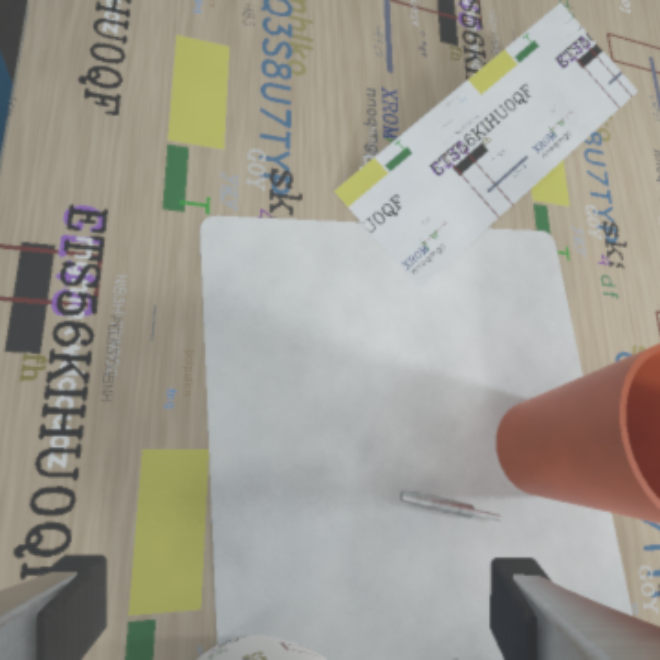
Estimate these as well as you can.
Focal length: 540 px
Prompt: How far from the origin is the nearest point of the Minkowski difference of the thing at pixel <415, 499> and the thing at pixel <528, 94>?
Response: 117 mm

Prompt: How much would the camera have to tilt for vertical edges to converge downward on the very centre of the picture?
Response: 22 deg

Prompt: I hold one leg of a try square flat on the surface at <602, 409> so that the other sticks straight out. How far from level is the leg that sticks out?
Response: 6 deg

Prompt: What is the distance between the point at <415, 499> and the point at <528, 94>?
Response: 263 mm

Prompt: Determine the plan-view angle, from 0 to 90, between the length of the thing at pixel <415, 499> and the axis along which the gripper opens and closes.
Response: 12 deg

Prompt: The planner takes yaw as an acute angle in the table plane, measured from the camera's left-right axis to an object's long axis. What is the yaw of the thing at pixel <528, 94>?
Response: 44 deg

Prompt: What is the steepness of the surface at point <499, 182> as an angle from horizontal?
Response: 14 deg

